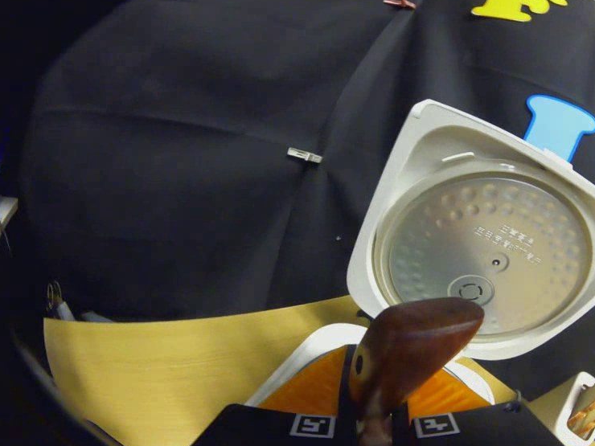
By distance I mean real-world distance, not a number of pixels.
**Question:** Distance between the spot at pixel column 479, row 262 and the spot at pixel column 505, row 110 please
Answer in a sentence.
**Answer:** The Euclidean distance from the spot at pixel column 479, row 262 to the spot at pixel column 505, row 110 measures 0.454 meters.

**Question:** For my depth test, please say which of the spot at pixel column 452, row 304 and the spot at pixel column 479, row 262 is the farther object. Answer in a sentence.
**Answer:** Of the spot at pixel column 452, row 304 and the spot at pixel column 479, row 262, the one farther from the camera is the spot at pixel column 479, row 262.

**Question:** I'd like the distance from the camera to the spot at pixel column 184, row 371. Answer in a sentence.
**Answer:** The camera's distance to the spot at pixel column 184, row 371 comes out to 0.288 meters.

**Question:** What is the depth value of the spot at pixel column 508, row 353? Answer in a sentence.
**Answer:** The depth of the spot at pixel column 508, row 353 is 0.172 meters.

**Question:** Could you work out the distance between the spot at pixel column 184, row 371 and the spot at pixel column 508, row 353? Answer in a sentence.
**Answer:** The real-world distance between the spot at pixel column 184, row 371 and the spot at pixel column 508, row 353 is approximately 0.416 meters.

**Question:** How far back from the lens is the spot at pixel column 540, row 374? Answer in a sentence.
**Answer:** The z-distance from the camera to the spot at pixel column 540, row 374 is 0.276 meters.

